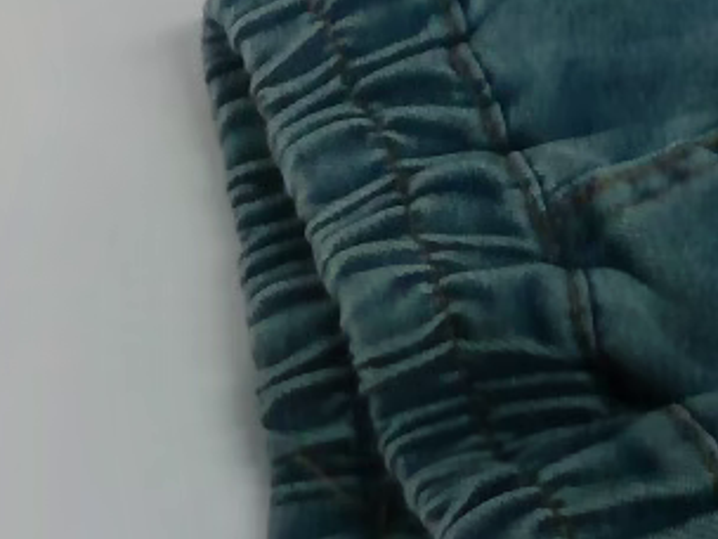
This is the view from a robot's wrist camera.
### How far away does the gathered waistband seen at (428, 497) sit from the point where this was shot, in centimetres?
~23 centimetres

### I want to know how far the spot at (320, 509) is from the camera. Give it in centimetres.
~24 centimetres

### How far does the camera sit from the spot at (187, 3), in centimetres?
~30 centimetres

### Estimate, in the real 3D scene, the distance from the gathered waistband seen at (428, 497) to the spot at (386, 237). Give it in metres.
~0.05 metres

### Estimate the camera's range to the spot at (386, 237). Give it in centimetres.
~25 centimetres

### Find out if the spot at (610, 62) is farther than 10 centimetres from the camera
Yes

